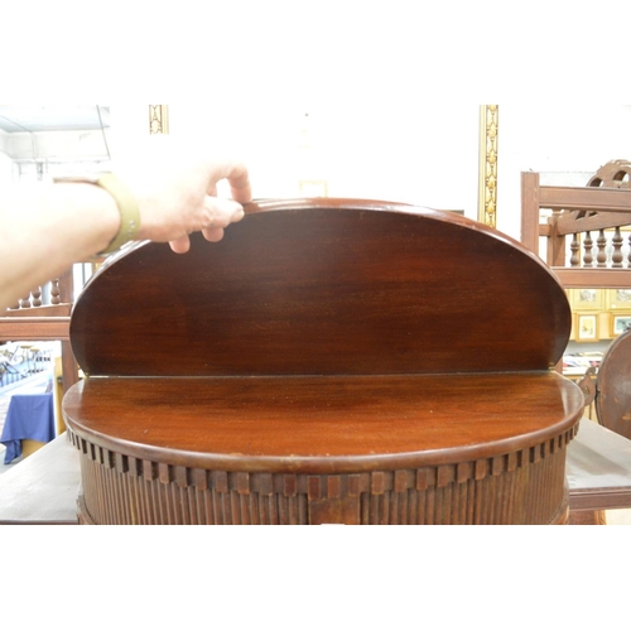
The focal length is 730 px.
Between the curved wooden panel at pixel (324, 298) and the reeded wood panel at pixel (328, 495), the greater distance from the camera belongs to the curved wooden panel.
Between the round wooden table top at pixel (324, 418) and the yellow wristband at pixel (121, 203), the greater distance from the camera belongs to the round wooden table top.
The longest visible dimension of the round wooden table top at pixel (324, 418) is 61.1 cm.
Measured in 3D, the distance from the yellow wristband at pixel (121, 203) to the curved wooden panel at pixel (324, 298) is 34.0 cm.
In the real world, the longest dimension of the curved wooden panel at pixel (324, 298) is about 64.7 cm.
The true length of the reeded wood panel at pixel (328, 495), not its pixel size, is 51.7 cm.
